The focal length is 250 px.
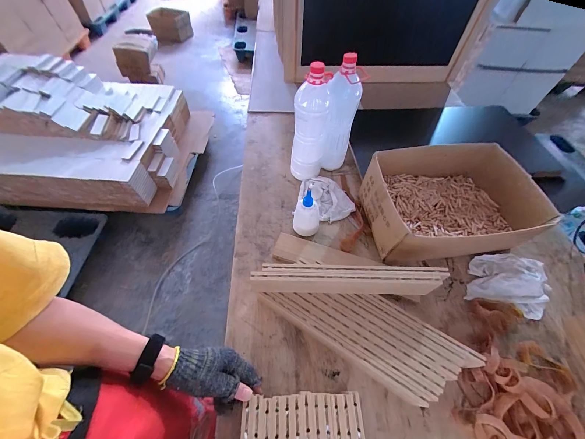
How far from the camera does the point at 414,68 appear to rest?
1066mm

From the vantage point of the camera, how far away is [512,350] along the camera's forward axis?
500 mm

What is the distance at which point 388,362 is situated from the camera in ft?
1.42

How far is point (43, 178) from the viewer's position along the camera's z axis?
4.234ft

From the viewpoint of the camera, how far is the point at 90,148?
4.567 feet

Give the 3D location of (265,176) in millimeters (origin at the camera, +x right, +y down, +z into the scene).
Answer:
(-82, -129, 745)

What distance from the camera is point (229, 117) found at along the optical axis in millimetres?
2421

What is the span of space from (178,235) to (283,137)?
1028 mm

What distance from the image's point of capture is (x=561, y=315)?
54.5 centimetres

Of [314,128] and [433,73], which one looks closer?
[314,128]

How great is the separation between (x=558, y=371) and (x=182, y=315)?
1.37 meters

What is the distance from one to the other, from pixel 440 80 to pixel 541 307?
39.41 inches

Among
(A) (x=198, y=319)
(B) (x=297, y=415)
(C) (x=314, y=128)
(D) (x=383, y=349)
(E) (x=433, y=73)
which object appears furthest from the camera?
(A) (x=198, y=319)

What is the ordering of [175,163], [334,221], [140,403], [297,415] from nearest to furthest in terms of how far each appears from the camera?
[140,403] < [297,415] < [334,221] < [175,163]

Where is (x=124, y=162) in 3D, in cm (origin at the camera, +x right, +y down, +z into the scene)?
(-95.6, -32.7, 139.8)

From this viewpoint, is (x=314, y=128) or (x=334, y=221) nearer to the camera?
(x=314, y=128)

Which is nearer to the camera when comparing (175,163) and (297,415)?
(297,415)

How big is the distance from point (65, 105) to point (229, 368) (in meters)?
1.81

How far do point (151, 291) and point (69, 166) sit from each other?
2.658ft

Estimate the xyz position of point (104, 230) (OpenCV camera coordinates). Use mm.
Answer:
(-1109, 65, 1445)

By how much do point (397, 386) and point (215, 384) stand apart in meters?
0.30

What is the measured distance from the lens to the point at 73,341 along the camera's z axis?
32.2cm

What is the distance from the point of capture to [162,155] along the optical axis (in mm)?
1483
